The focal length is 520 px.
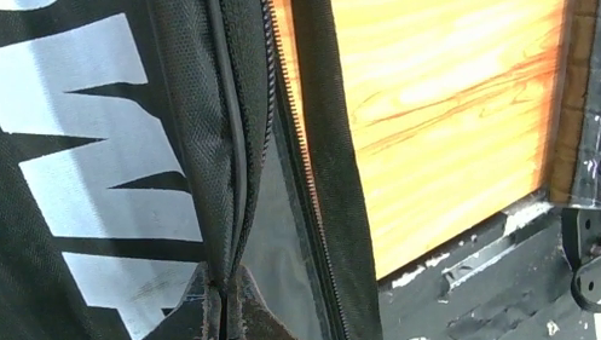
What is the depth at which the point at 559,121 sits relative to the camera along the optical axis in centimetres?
31.1

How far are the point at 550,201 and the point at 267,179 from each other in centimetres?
19.3

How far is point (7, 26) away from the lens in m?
0.138

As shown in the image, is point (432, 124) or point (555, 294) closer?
point (432, 124)

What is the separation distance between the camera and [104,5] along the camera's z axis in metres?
0.151

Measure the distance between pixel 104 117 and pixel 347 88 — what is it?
10.3 centimetres

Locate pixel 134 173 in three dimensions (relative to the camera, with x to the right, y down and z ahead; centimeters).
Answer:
(-5.2, 0.1, 15.9)

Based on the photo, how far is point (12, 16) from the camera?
13.8cm

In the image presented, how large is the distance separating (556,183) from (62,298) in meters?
0.269

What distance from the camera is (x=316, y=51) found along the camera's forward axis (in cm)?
20.4

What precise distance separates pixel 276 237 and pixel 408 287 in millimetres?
83

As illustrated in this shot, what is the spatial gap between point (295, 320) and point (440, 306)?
9.1 centimetres

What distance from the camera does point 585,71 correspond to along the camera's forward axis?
0.299 metres

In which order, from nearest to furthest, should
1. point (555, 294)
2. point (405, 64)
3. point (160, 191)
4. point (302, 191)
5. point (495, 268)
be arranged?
point (160, 191)
point (302, 191)
point (405, 64)
point (495, 268)
point (555, 294)

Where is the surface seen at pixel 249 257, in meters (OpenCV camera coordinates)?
(-0.019, 0.033, 0.193)

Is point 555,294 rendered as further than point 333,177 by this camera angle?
Yes

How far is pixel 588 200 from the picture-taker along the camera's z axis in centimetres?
30.7

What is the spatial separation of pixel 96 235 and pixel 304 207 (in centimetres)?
8.4

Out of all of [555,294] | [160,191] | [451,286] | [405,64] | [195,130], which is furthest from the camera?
[555,294]

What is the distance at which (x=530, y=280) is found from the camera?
1.018 feet

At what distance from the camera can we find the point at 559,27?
30.9 cm

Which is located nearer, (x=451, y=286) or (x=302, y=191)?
(x=302, y=191)

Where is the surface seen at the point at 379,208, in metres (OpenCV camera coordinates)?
(0.033, 0.017, 0.235)
